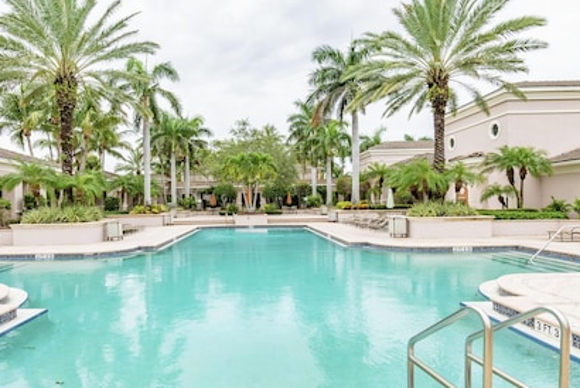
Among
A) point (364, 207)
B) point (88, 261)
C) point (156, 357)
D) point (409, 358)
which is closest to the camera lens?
point (409, 358)

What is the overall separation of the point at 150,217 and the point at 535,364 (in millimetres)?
24662

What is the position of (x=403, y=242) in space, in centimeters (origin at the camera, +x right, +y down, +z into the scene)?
(428, 189, 1709)

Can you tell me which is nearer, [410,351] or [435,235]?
[410,351]

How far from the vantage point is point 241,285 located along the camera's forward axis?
11.0 metres

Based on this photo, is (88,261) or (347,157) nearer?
(88,261)

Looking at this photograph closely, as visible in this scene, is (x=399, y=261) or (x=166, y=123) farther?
(x=166, y=123)

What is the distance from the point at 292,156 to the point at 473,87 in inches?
1008

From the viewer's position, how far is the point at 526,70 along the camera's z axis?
1972cm

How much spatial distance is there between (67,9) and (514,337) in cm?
1880

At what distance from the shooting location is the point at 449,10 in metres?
18.9

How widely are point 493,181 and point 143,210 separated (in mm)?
21963

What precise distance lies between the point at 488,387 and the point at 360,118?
29.2 meters

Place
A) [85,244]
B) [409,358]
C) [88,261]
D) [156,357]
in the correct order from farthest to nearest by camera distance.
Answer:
[85,244]
[88,261]
[156,357]
[409,358]

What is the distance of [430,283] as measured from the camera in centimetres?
1100

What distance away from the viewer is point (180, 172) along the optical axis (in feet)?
160

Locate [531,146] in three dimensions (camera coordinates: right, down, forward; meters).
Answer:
(13.11, -2.59, 25.42)

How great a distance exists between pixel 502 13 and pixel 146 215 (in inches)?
860

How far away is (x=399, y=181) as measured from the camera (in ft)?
67.7

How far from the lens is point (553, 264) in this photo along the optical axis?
45.5ft

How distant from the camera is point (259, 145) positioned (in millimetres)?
44491

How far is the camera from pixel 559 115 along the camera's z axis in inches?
1041

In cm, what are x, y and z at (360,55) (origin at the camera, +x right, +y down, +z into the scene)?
(436, -888, 2869)
